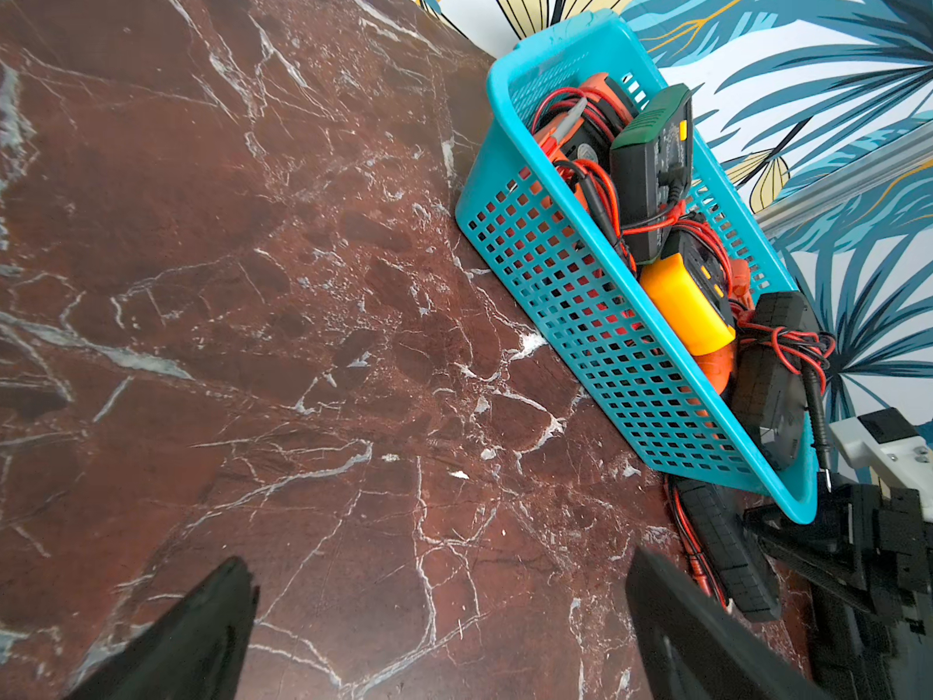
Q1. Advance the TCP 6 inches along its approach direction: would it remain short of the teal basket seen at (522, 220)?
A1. yes

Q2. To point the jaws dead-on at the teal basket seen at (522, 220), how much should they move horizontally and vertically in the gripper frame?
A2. right 2.2 inches / up 1.6 inches

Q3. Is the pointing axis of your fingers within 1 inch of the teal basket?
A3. no

